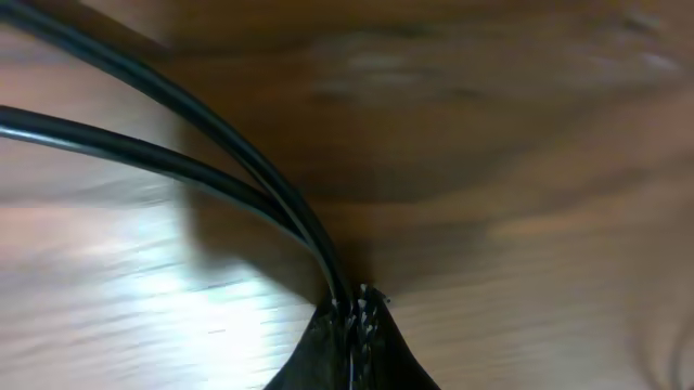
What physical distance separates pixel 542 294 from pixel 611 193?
36mm

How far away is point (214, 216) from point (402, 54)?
0.06 metres

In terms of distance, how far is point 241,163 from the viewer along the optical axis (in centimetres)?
7.5

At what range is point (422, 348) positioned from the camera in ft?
0.36

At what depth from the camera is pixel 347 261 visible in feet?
0.30

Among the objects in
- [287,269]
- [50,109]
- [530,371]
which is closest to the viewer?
[50,109]

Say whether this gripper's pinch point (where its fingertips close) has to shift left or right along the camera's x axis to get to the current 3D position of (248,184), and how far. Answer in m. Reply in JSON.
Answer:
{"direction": "left", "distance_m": 0.021}

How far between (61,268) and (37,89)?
0.133ft

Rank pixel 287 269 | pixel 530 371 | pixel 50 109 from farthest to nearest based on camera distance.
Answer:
pixel 530 371, pixel 287 269, pixel 50 109

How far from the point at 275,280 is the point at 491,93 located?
69mm

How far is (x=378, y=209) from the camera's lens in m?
0.09

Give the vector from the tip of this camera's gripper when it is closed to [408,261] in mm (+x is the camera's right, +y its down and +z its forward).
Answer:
(18, -16, 0)

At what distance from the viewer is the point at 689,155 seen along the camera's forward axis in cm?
9.6

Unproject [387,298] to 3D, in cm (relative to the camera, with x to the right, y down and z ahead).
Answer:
(1.2, 2.9, 9.9)

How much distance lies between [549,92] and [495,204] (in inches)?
1.16

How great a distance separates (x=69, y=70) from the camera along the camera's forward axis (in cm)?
6.4

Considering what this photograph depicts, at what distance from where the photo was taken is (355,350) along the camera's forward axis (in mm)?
69

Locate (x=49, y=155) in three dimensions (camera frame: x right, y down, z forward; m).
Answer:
(-0.059, -0.008, 0.070)

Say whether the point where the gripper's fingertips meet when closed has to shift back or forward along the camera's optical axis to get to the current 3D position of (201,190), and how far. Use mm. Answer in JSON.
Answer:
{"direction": "back", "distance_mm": 19}

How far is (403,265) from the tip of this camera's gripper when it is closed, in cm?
2.2

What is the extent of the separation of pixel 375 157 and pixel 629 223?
3.23 inches

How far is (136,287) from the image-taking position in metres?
0.09

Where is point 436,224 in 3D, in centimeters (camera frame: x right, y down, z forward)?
(2.4, 0.8, 9.2)

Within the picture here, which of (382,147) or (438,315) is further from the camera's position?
(438,315)

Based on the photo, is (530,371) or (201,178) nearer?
(201,178)

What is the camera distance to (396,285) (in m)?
0.10
